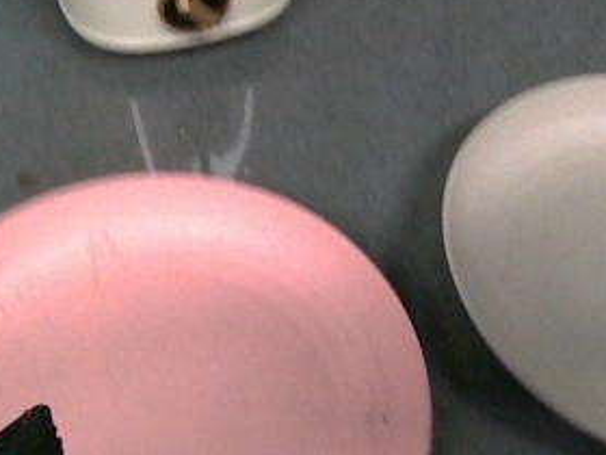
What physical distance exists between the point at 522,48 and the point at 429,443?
0.28m

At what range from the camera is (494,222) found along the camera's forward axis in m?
0.41

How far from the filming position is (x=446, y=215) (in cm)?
38.3

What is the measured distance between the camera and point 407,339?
1.179 feet

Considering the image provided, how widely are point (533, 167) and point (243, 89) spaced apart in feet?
0.54

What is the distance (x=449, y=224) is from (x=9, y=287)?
19.8cm

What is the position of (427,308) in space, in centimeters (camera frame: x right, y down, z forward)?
(5.8, 3.8, 39.9)

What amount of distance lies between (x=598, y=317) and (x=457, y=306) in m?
0.06

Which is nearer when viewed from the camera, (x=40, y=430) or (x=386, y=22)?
(x=40, y=430)

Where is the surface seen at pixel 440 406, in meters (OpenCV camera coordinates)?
(0.059, 0.076, 0.366)

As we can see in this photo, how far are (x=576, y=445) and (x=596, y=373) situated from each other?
0.04m

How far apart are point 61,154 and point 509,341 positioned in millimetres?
248

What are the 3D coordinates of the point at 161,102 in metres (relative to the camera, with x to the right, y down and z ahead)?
(-0.077, -0.068, 0.480)

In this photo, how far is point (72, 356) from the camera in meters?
0.38

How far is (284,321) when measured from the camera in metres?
0.39

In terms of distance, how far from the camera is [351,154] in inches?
18.10

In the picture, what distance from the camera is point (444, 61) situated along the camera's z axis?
0.51 m

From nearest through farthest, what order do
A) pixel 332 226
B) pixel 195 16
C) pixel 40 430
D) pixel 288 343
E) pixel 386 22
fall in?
pixel 40 430 < pixel 288 343 < pixel 332 226 < pixel 195 16 < pixel 386 22

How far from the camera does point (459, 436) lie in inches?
14.02

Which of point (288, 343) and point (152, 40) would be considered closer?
point (288, 343)

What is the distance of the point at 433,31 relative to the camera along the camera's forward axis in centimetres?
52.6

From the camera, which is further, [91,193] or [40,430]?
[91,193]

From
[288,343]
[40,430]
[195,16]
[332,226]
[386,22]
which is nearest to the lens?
[40,430]
